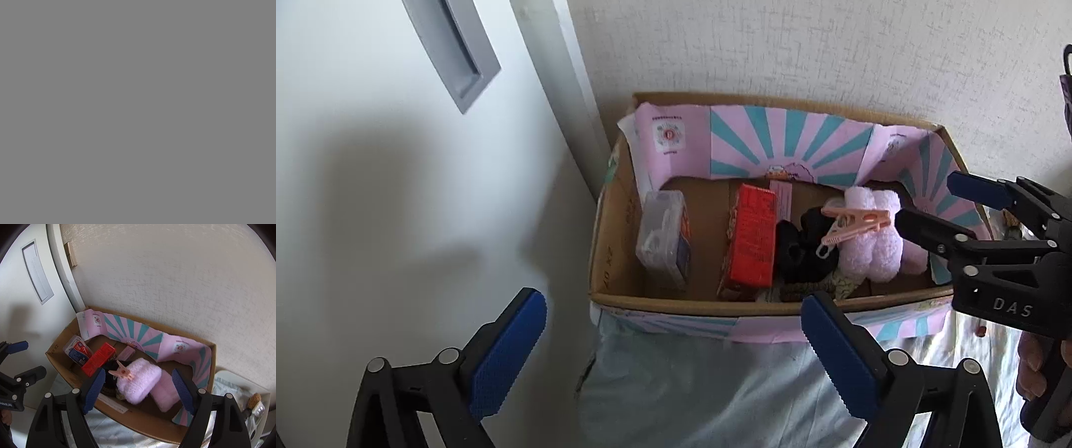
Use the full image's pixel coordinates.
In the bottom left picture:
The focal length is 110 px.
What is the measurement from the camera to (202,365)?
0.156m

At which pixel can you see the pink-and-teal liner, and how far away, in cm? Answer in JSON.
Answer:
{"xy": [152, 343], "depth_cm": 19.9}

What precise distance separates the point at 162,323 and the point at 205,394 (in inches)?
5.79

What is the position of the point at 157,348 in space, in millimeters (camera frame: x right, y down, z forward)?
(36, 15, 196)

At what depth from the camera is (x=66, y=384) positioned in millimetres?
210

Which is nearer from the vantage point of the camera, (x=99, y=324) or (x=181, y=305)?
(x=181, y=305)

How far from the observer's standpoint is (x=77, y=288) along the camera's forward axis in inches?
9.44

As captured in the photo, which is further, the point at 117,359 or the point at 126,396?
the point at 117,359

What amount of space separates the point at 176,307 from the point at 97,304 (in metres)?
0.200

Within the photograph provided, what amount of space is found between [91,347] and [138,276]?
208mm

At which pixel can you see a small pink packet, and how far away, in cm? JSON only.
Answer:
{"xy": [127, 353], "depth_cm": 23.8}

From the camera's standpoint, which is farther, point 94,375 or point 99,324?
point 99,324

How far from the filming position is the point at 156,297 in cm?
15.8

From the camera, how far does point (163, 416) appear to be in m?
0.153

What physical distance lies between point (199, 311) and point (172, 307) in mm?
44

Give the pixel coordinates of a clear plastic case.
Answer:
(77,351)

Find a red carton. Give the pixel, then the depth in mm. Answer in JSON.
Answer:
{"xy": [98, 360], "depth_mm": 204}

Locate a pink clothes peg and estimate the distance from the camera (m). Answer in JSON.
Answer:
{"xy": [123, 372], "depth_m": 0.156}

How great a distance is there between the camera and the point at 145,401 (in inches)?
6.99

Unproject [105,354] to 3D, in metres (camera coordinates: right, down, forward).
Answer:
(-0.068, 0.028, 0.213)

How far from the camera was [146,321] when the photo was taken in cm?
19.0

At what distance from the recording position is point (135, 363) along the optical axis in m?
0.163
